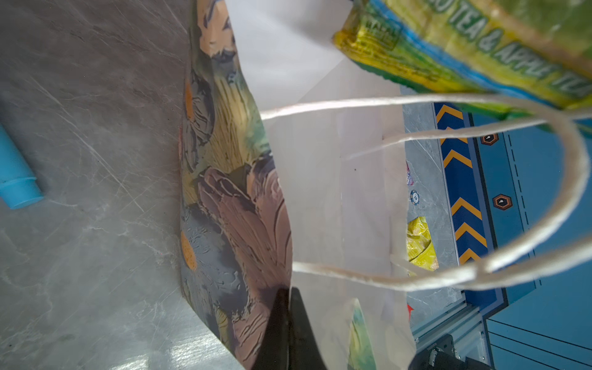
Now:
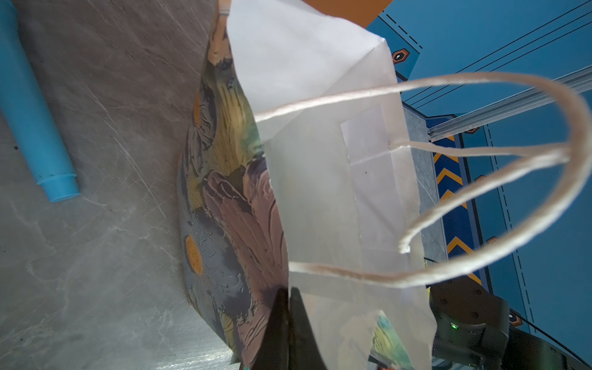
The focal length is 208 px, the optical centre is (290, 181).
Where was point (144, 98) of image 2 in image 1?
[101, 85]
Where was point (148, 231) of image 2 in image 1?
[126, 227]
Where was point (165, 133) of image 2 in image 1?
[131, 122]
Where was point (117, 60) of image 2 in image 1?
[63, 44]
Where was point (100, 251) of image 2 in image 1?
[78, 252]
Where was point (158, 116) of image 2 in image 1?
[120, 104]
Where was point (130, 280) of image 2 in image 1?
[114, 277]
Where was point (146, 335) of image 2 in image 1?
[139, 328]
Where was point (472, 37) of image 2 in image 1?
out of view
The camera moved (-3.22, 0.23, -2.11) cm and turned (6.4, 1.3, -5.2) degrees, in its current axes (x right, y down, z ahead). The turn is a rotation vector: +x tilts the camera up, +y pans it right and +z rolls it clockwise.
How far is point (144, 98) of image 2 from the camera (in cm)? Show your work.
In image 1: (101, 85)
Lens distortion: small
Without the rotation = (101, 85) rotated by (-6.4, -1.3, 5.2) degrees = (110, 94)
Parallax in x = 110 - 144 = -34 px
Pixels from centre = 110 - 290 = -180 px
Depth = (focal length * move right - pixels from centre * move ahead) / parallax = (208 * (-3.22) - (-180) * (-2.11)) / (-34) = (-669.76 - 379.8) / (-34) = -1049.56 / (-34) = 30.9 cm
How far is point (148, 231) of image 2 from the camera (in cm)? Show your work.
In image 1: (126, 227)
Lens distortion: small
Without the rotation = (126, 227) rotated by (-6.4, -1.3, 5.2) degrees = (109, 237)
Parallax in x = 109 - 148 = -39 px
Pixels from centre = 109 - 290 = -181 px
Depth = (focal length * move right - pixels from centre * move ahead) / parallax = (208 * (-3.22) - (-181) * (-2.11)) / (-39) = (-669.76 - 381.91) / (-39) = -1051.67 / (-39) = 27.0 cm
